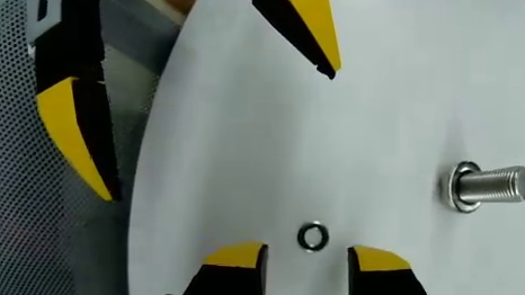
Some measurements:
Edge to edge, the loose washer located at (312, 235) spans 0.019 meters.
